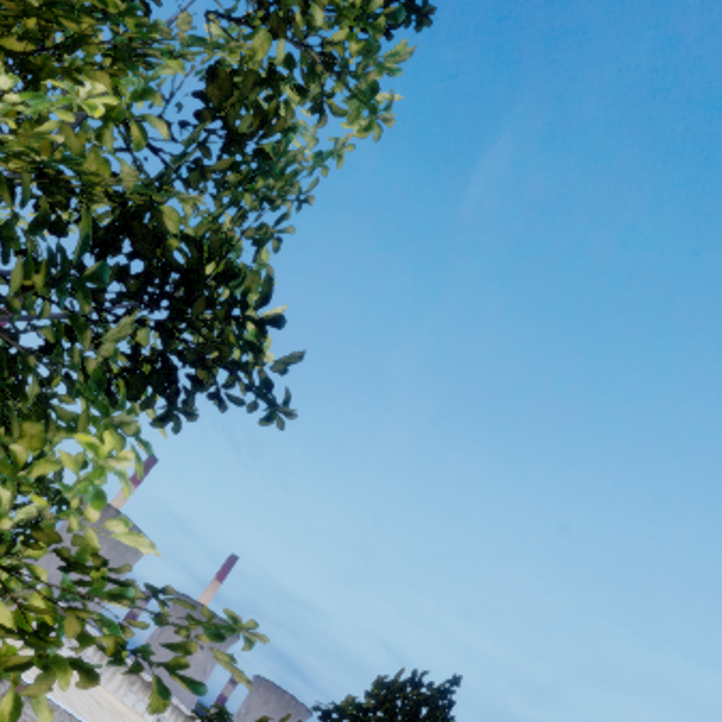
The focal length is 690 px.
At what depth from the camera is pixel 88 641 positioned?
6.10ft

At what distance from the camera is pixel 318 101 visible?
21.9ft

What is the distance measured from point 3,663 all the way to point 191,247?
2.75 m

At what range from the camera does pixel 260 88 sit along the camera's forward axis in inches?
239

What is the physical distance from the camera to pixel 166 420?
4691 millimetres

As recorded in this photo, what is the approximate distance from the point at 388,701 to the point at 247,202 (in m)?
8.04

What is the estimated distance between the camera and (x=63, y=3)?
3.87 meters

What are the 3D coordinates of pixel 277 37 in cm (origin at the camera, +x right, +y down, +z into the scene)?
(-70, -242, 553)

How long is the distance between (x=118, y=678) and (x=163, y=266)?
38.9m

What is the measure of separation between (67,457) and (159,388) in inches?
68.1

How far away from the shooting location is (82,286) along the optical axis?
3428 mm

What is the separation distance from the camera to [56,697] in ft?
30.5

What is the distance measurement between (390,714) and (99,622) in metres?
8.78

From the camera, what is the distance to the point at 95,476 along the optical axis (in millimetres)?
2937

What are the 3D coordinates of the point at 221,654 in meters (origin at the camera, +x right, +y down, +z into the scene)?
(-0.47, 0.98, 2.13)

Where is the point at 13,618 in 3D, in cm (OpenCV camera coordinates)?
(-141, 104, 248)

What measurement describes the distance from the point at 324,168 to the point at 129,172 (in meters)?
1.56

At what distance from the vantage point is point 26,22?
12.4 feet
